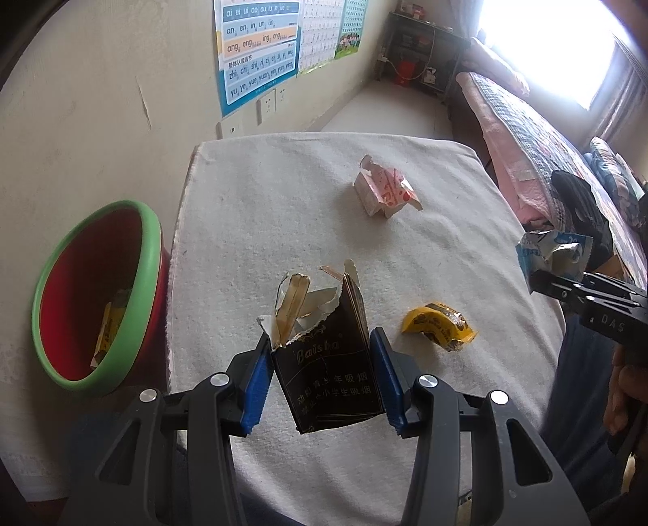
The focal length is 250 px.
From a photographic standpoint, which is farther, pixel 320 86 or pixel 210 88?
pixel 320 86

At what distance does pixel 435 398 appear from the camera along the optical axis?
6.5 cm

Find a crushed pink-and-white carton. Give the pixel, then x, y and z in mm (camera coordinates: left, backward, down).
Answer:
[385, 189], at (-74, -287, -101)

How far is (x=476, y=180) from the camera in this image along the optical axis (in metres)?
0.377

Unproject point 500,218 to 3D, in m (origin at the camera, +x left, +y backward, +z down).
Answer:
(-0.296, -0.337, -0.091)

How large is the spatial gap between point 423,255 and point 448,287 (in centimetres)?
4.9

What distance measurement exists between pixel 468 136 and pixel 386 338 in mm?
1284

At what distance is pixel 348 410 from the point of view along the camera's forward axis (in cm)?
11.0

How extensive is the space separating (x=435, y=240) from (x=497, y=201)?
20.5cm

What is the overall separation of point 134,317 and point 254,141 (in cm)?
30.7

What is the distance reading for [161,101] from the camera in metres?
0.286

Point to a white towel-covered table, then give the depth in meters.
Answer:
(324, 211), 0.289 meters

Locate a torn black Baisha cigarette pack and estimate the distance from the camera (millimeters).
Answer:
(328, 376), 110 millimeters

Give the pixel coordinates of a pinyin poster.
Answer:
(259, 53)

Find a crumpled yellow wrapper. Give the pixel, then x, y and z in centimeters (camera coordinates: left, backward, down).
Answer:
(439,325), at (-10.7, -21.2, 5.0)

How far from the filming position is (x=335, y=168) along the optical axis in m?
0.327

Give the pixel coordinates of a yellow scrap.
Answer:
(105,331)

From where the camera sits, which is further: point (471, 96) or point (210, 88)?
point (471, 96)

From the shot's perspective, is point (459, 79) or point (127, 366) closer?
point (127, 366)

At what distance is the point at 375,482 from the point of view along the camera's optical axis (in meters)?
0.160

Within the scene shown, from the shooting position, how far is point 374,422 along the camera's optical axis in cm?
18.9

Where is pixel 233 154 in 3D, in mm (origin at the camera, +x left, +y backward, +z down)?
(134, -321, -174)

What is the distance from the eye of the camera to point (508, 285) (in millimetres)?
276
